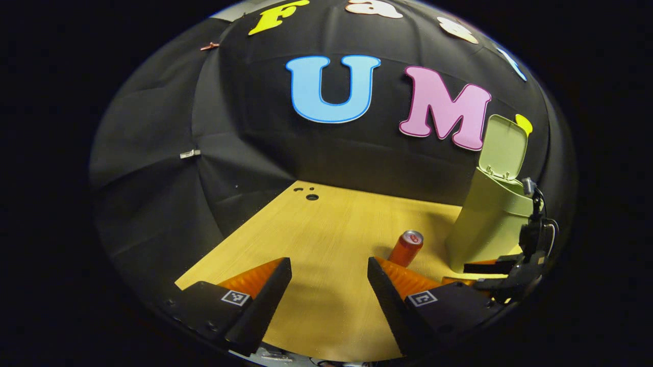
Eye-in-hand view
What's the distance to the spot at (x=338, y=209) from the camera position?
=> About 61.2 cm from the camera.
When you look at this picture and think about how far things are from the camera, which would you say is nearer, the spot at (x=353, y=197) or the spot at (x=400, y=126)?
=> The spot at (x=400, y=126) is nearer the lens.
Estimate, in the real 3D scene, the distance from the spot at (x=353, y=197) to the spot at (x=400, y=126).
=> 38.8 cm
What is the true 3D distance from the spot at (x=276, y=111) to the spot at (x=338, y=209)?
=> 50.9 cm
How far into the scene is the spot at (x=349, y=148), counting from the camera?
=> The spot at (x=349, y=148) sits about 61.0 cm away.
